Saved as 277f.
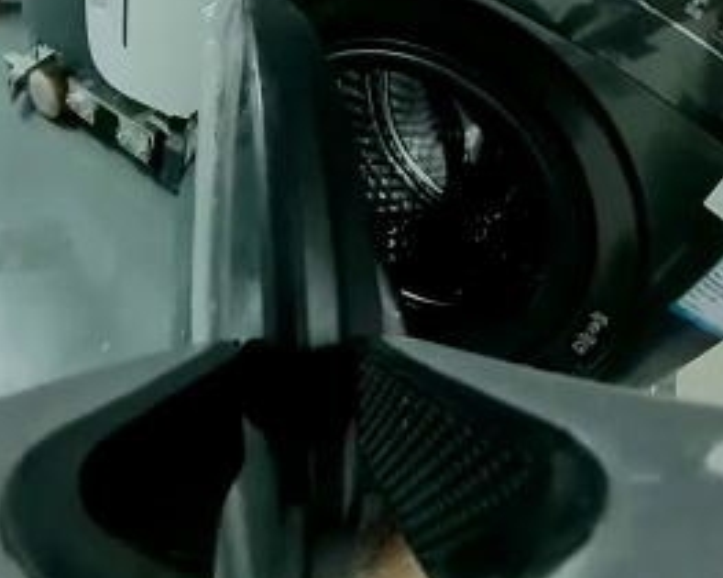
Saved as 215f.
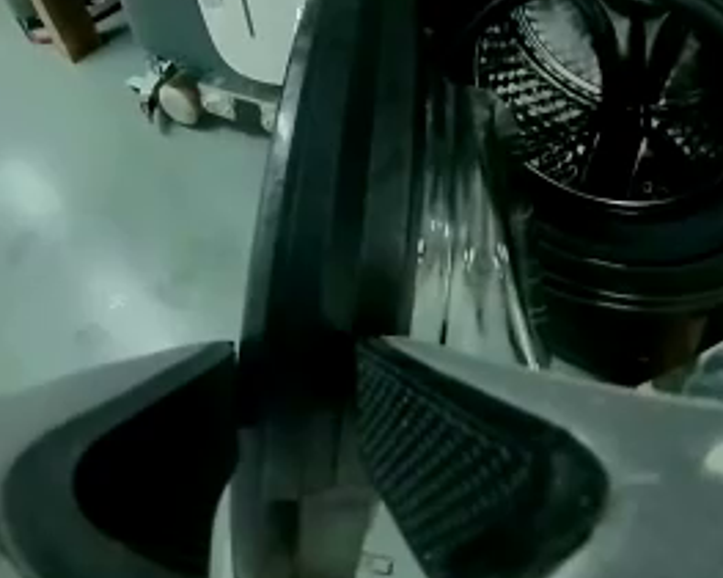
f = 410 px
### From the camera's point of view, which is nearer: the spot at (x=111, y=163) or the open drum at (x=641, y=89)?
open drum at (x=641, y=89)

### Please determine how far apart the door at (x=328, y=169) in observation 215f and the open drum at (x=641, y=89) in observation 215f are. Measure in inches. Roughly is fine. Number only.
32

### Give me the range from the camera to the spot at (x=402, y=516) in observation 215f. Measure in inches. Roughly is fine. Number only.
4

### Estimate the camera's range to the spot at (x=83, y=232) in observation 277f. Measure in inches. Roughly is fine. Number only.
29

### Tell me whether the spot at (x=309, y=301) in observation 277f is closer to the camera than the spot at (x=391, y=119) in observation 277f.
Yes.

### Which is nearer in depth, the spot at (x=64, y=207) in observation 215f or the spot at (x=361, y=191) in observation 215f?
spot at (x=361, y=191) in observation 215f

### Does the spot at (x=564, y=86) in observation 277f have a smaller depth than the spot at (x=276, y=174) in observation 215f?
No.

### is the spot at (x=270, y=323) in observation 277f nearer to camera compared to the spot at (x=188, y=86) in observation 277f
Yes.

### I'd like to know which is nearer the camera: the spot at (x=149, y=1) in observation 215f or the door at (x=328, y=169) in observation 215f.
door at (x=328, y=169) in observation 215f

